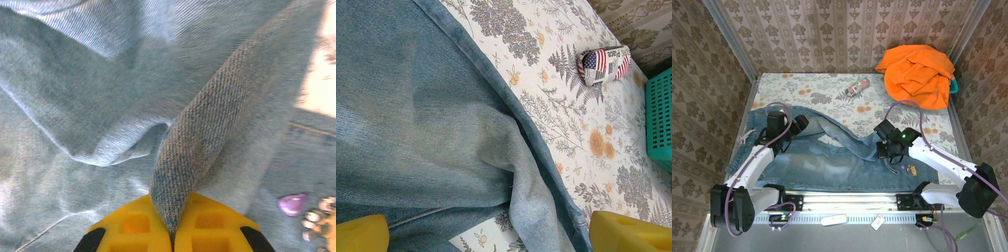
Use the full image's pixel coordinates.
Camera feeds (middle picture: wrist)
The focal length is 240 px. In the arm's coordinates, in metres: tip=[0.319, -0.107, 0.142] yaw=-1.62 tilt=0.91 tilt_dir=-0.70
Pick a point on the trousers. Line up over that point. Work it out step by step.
Trousers: at (406, 112)
Where the gripper would land: (396, 210)
Offset right in the picture ≈ 0.001 m
Offset up in the picture ≈ 0.076 m
Picture right, in the arm's axes = (cos(yaw), sin(yaw)) = (cos(-1.62), sin(-1.62)) = (-0.049, -0.999)
Picture up, in the arm's axes = (-sin(yaw), cos(yaw)) = (0.999, -0.049)
Move = offset right * picture right + offset up * picture up = 0.001 * (-0.049, -0.999) + 0.076 * (0.999, -0.049) = (0.076, -0.005) m
Goal = tip + move = (0.319, -0.107) + (0.076, -0.005) = (0.395, -0.112) m
Distance to move = sqrt(0.076^2 + (-0.005)^2) = 0.076 m
Already lined up (within 0.02 m)? 0.076 >= 0.02, so no
